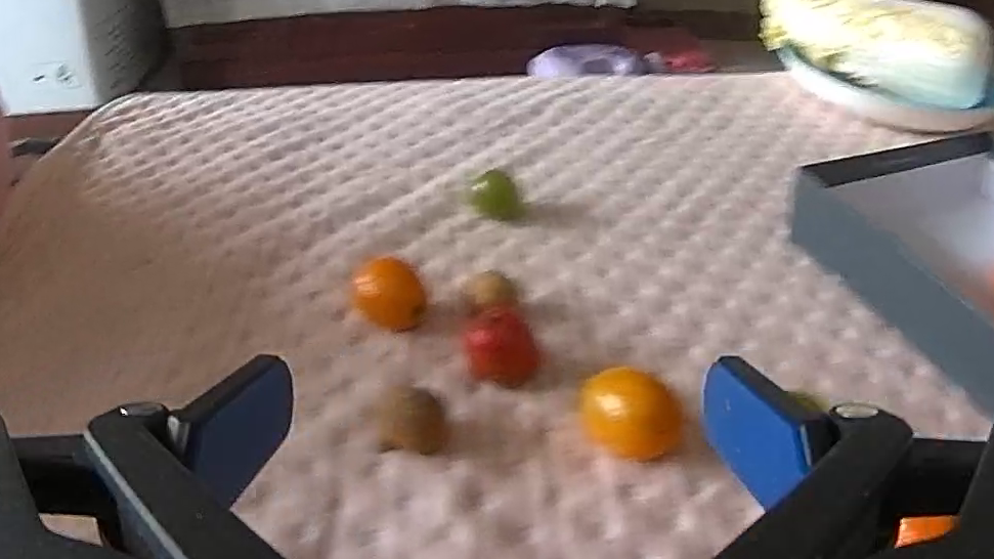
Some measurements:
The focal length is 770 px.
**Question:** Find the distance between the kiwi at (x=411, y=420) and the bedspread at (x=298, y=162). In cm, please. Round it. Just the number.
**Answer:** 26

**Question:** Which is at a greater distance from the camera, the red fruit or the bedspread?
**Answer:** bedspread

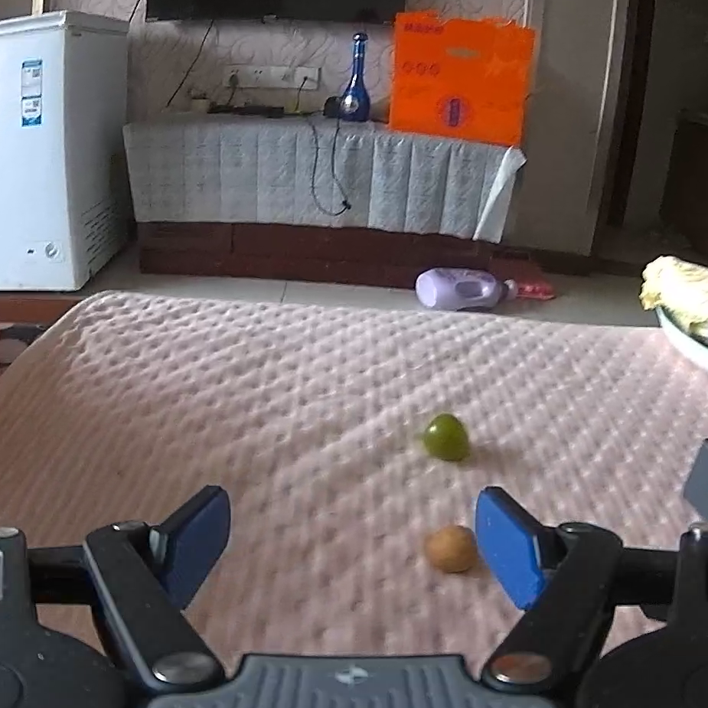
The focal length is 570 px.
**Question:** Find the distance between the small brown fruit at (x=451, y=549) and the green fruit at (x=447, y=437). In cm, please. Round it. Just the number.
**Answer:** 9

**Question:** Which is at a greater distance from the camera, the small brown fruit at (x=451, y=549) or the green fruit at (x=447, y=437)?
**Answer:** green fruit

